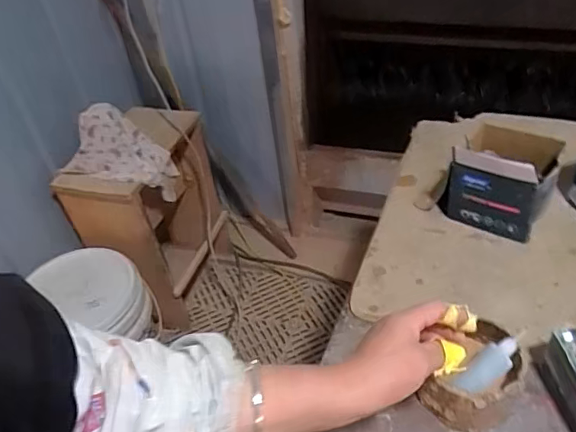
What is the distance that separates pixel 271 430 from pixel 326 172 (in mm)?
1425

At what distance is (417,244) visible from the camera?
0.826 m

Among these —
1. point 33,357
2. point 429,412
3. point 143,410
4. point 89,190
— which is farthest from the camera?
point 89,190

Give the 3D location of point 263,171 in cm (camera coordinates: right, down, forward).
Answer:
(-9.3, -17.2, 198.4)

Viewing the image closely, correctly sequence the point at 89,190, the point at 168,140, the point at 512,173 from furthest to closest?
the point at 168,140 → the point at 89,190 → the point at 512,173

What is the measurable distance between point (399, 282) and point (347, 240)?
121.6 cm

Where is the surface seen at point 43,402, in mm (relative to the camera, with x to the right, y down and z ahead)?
(-148, 113, 318)

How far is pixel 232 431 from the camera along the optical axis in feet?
1.315

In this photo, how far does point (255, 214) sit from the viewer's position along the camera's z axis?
6.847 feet

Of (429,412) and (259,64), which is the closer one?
(429,412)

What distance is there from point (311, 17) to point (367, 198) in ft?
2.233

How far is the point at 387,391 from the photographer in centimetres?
42.6

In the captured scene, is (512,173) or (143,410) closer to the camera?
(143,410)

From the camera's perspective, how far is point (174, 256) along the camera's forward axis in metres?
2.009

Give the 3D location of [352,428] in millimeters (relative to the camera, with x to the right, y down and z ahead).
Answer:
(75, 248, 596)

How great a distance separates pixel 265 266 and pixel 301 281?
0.156 m

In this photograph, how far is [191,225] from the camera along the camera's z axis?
183.5 centimetres

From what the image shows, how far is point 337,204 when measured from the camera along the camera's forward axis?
2046 mm

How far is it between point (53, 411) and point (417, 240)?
0.624 meters

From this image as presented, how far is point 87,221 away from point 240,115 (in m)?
0.691

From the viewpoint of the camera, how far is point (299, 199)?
1940mm

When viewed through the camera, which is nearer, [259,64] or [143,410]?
[143,410]

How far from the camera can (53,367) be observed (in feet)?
1.092
